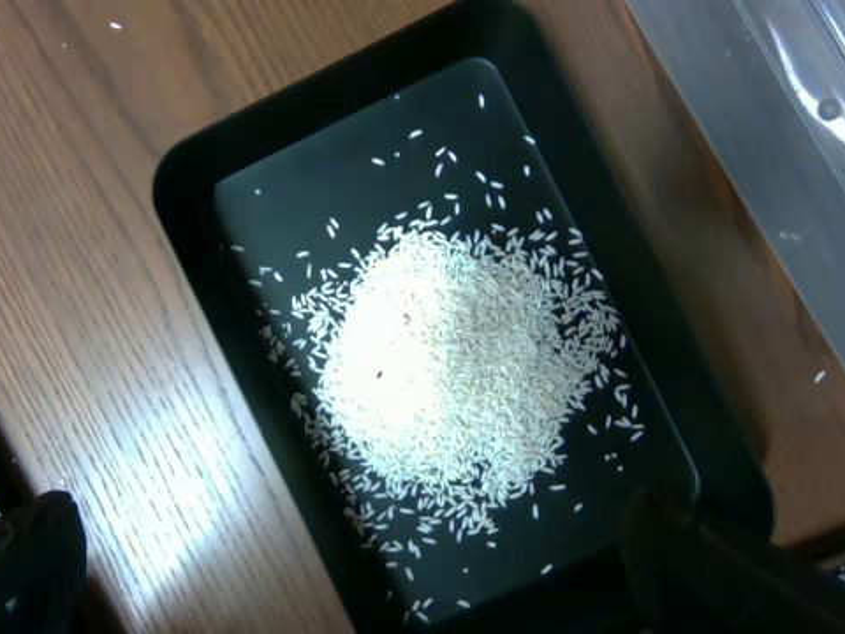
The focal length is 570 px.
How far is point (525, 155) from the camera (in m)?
0.280
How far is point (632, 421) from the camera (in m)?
0.278
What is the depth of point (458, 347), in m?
0.282
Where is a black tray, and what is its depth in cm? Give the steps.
Position in the image: (250, 196)
Edge pixels: (270, 448), (651, 257)
Span in the image = sqrt((651 - 270)^2 + (448 - 257)^2) = 426 px
Real span ≈ 19.7 cm
Depth = focal length * real span / span in the image = 570 * 19.7 / 426 = 26.4 cm
